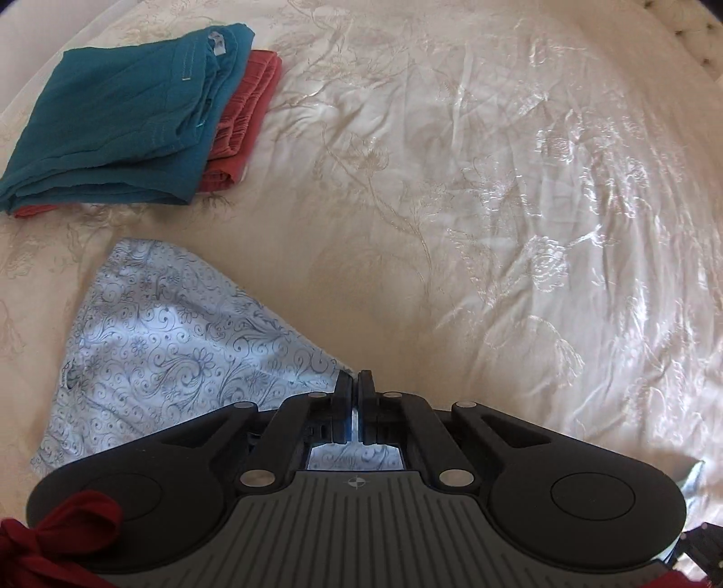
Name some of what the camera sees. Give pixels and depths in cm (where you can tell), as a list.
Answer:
- bedspread [452, 217]: 28.4 cm
- red garment [244, 122]: 26.7 cm
- patterned pants [172, 358]
- folded teal garment [122, 122]: 22.0 cm

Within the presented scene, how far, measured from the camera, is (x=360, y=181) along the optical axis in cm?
28.4

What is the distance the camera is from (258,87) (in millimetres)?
280

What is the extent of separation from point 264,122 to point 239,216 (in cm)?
10.7

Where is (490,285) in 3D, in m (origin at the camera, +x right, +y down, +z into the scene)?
(0.115, -0.015, 0.272)

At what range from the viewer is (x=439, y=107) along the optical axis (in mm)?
320

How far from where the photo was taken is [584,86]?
385 mm

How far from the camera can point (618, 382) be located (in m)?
0.265

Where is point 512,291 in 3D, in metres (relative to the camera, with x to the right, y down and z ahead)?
(0.137, -0.010, 0.273)

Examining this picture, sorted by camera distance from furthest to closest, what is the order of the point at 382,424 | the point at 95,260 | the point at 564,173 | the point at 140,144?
the point at 564,173
the point at 95,260
the point at 140,144
the point at 382,424

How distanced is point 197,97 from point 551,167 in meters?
0.372

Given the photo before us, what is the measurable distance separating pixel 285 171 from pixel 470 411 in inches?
10.54

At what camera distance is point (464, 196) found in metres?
0.292

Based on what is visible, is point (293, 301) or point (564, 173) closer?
point (293, 301)

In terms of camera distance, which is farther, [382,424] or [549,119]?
[549,119]

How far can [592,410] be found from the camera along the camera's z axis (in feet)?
0.840

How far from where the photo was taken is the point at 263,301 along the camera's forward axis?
251mm

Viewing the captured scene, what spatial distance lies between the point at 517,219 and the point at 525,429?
0.888 ft
